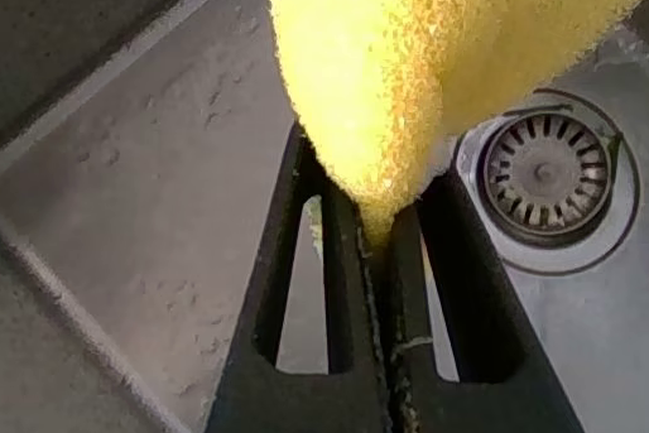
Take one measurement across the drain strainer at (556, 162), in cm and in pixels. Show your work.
Real size ~ 8.8 cm
Edge pixels: (506, 229), (585, 124)
Size in the image = sqrt((585 - 506)**2 + (229 - 124)**2) = 131 px
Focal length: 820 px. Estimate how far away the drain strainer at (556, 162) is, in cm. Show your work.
Distance = focal length * real size / size in the image = 820 * 8.8 / 131 = 55.1 cm
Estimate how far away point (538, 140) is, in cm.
52.8
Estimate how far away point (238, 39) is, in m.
0.522
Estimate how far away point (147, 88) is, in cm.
51.0
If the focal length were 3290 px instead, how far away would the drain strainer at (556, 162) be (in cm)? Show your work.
Distance = focal length * real size / size in the image = 3290 * 8.8 / 131 = 221.0 cm
